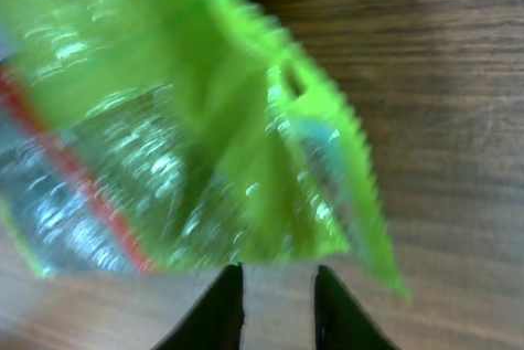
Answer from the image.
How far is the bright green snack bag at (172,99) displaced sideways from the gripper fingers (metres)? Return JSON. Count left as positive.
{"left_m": 0.024}

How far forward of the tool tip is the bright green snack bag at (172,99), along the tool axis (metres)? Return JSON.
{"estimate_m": 0.007}

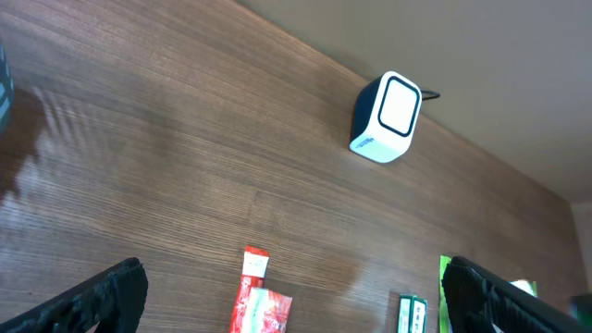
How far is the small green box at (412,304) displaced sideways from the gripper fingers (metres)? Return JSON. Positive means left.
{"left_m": -0.177}

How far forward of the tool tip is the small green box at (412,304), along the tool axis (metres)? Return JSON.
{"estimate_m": 0.248}

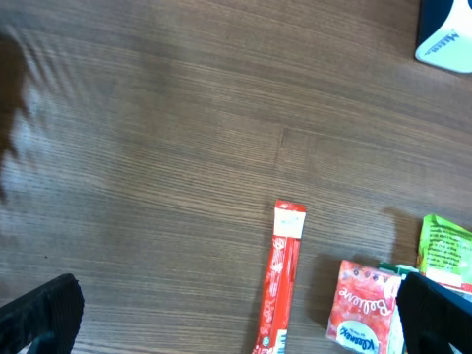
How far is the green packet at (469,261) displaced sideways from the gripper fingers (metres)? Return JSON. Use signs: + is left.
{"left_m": -0.230}

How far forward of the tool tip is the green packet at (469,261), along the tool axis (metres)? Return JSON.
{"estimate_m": 0.178}

